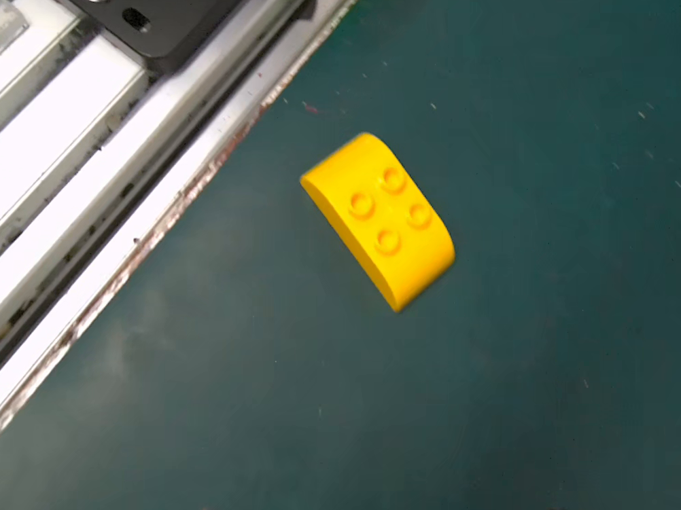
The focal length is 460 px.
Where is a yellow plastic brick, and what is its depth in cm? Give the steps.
Location: (376, 209)
Edge pixels: (335, 152), (430, 283)
Size in the image = sqrt((430 - 335)**2 + (283 - 152)**2) = 162 px
Real size ~ 6.3 cm
Distance from the camera = focal length * real size / size in the image = 460 * 6.3 / 162 = 17.9 cm
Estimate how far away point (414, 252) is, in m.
0.185
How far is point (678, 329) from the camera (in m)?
0.232
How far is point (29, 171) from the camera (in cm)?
17.1
